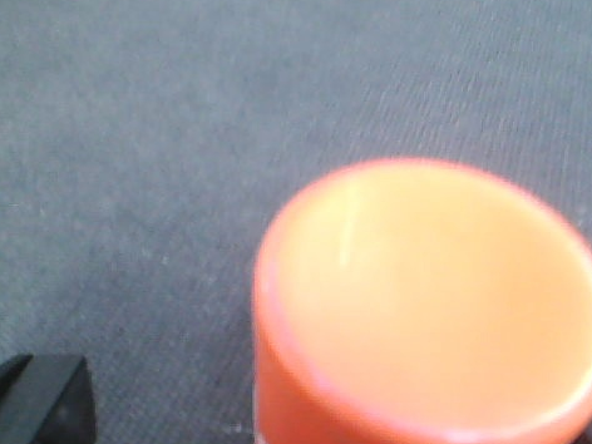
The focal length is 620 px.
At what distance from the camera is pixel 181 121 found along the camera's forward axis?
19.6cm

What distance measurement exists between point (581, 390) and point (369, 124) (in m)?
0.14

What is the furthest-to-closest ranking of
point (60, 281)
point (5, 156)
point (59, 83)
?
1. point (59, 83)
2. point (5, 156)
3. point (60, 281)

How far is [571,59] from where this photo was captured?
0.23 m

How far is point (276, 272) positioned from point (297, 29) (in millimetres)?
178

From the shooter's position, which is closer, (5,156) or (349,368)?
(349,368)

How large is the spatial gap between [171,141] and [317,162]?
45mm

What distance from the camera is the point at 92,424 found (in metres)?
0.10

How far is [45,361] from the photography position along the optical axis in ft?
0.32

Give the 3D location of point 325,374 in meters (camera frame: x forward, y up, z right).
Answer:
(0.065, -0.016, 0.003)

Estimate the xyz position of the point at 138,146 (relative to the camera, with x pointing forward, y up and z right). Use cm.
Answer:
(18.8, 2.3, -4.7)

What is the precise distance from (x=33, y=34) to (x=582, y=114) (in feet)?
0.63

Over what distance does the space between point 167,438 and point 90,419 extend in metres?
0.03

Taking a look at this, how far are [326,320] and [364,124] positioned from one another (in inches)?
5.49

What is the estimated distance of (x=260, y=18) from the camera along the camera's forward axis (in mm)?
235

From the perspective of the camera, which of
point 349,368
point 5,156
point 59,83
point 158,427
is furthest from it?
point 59,83

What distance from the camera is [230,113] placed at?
200 millimetres

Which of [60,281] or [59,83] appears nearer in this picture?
[60,281]

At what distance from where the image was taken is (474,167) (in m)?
0.19

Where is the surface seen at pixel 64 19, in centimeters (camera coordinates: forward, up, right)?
(22.6, 7.3, -8.3)

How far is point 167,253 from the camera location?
6.39 inches

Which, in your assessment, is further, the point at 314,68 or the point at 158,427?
the point at 314,68

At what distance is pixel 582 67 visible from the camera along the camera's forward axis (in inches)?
9.07
